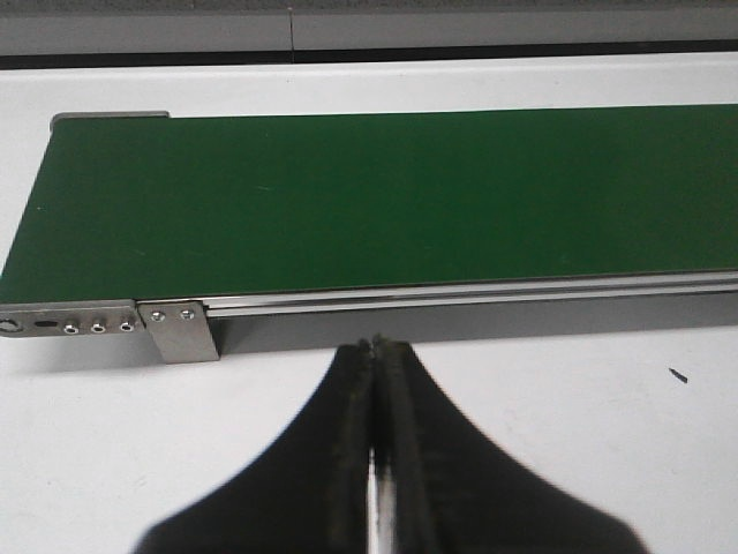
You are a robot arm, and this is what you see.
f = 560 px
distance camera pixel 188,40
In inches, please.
about 21.1 in

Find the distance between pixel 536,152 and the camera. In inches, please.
about 15.4 in

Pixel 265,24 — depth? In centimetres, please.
about 52.8 cm

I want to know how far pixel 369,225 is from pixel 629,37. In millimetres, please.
about 409 mm

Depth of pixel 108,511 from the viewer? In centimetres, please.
about 30.6 cm

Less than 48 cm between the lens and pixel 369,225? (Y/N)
Y

